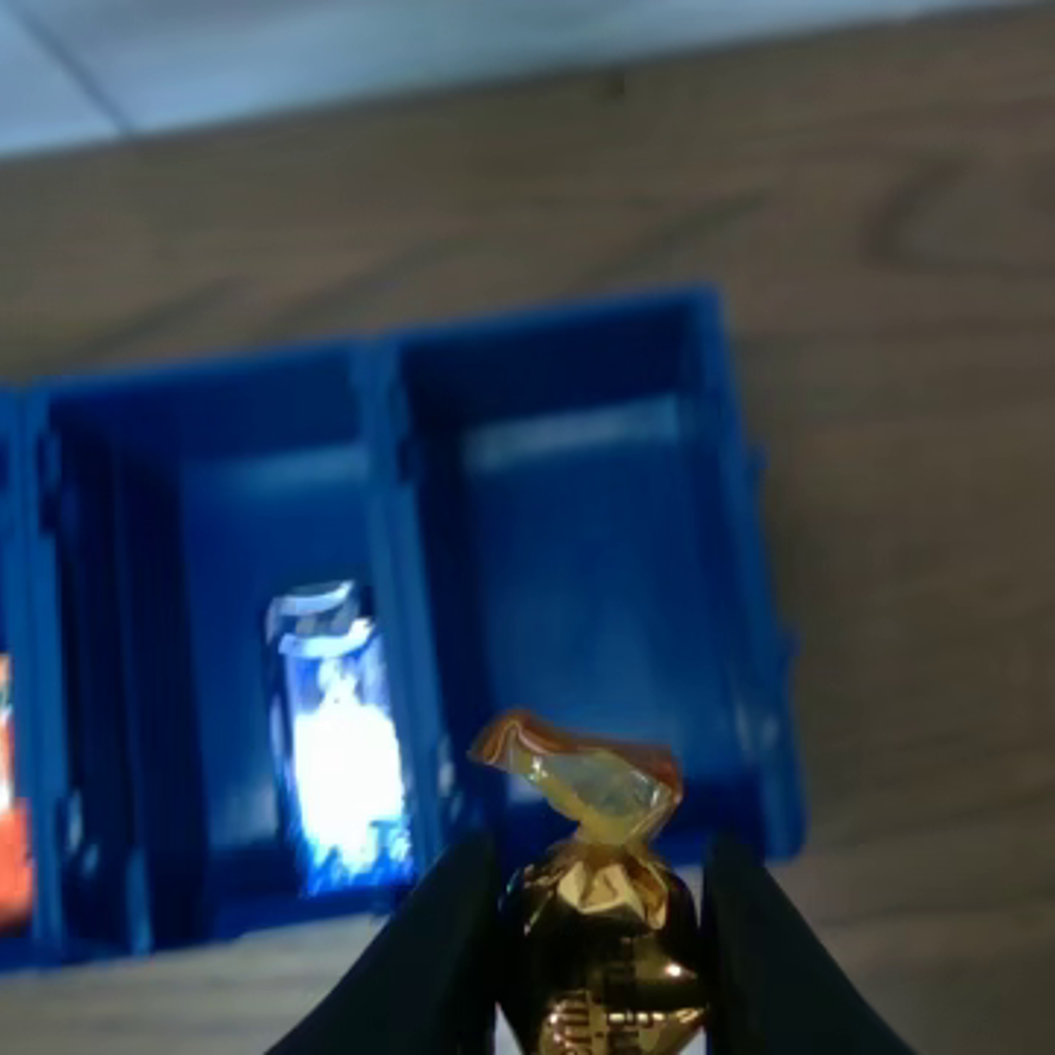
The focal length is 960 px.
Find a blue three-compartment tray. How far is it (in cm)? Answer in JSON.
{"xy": [490, 467], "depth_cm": 34.5}
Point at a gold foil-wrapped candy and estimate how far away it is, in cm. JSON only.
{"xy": [602, 942], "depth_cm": 7.5}
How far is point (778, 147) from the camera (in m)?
0.372
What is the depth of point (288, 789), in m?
0.306
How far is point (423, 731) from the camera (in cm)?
25.3
